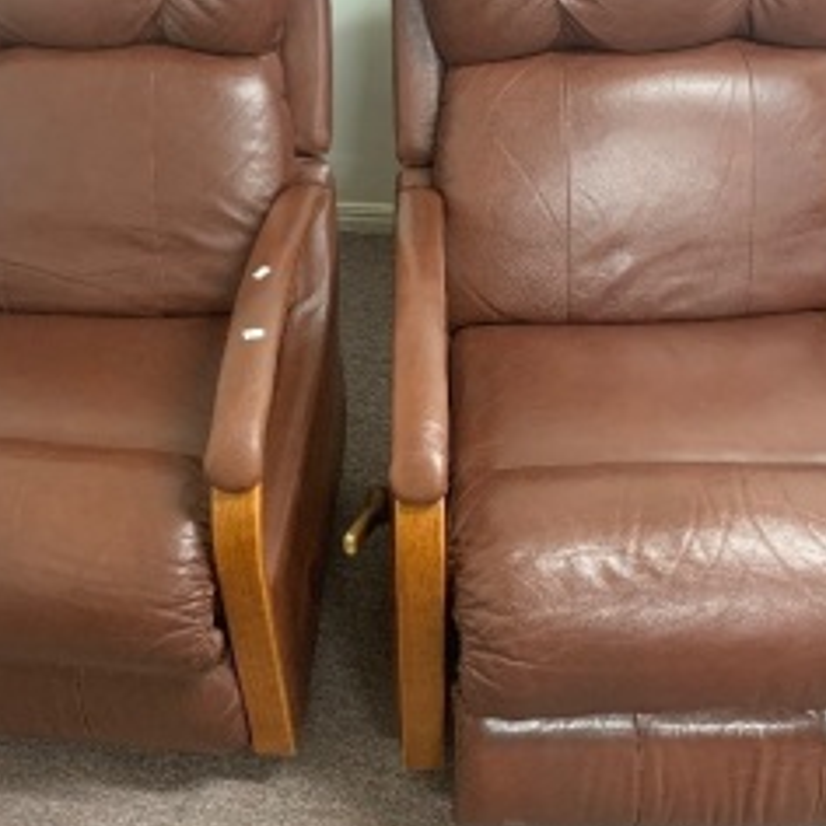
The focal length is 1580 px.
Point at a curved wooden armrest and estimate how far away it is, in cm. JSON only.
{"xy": [418, 474], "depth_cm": 150.0}
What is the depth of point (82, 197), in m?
1.904
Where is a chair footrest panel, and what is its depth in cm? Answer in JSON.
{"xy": [722, 771], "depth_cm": 159.3}
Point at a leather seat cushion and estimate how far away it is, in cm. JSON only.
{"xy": [719, 526], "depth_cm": 151.2}
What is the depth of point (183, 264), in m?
1.911
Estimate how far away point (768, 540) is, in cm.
149.9
